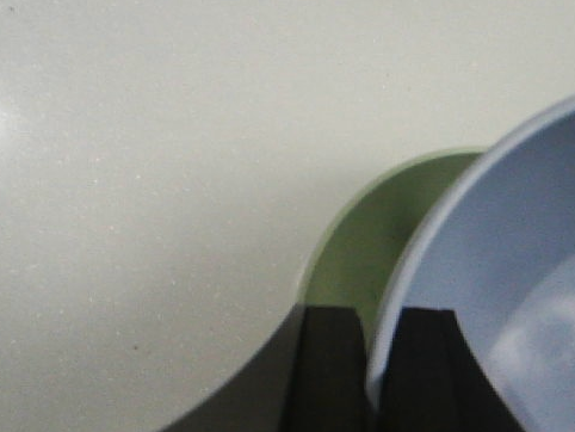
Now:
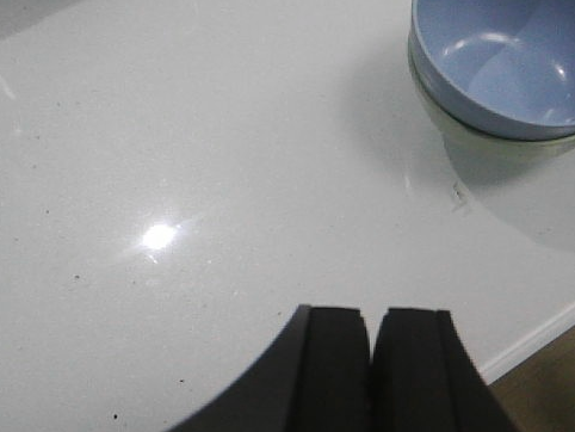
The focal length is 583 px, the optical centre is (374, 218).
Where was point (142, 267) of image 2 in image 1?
out of view
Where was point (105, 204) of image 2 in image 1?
out of view
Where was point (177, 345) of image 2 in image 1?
out of view
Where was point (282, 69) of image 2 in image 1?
[50, 297]
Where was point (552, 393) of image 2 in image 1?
hidden
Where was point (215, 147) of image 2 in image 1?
out of view
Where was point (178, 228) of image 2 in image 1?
out of view
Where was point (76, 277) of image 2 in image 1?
out of view
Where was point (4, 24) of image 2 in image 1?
out of view
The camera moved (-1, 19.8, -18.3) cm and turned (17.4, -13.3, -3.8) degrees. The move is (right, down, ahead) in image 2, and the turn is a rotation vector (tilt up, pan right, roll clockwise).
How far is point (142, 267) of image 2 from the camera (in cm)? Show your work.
In image 1: out of view, so can't triangulate
Depth by eye ≈ 34.9 cm
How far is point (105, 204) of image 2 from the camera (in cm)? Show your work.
In image 1: out of view, so can't triangulate
Depth by eye ≈ 36.9 cm
